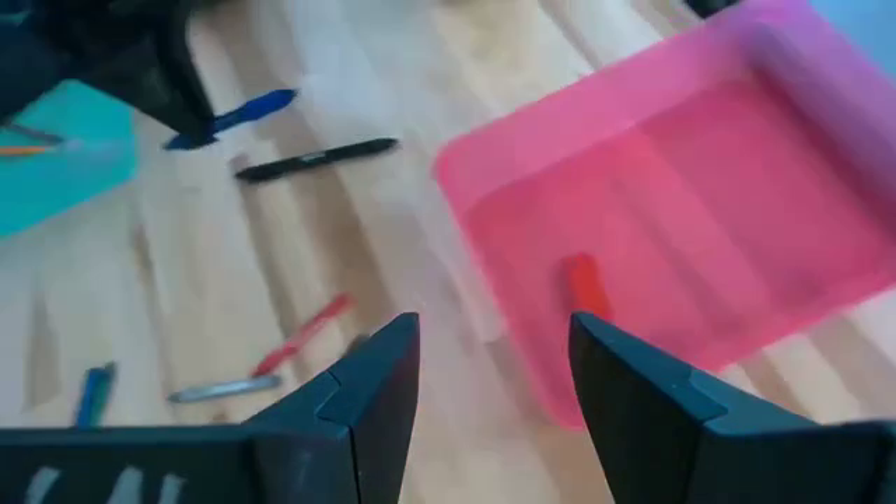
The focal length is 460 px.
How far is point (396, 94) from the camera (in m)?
0.404
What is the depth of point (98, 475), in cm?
3.6
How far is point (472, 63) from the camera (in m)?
0.402
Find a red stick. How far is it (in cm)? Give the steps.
Position in the image: (340, 303)
Edges: (254, 377), (348, 297)
Apparent size = sqrt((348 - 254)^2 + (377 - 297)^2) = 123 px
True size ≈ 8.9 cm
Depth = focal length * true size / apparent size = 460 * 8.9 / 123 = 33.3 cm
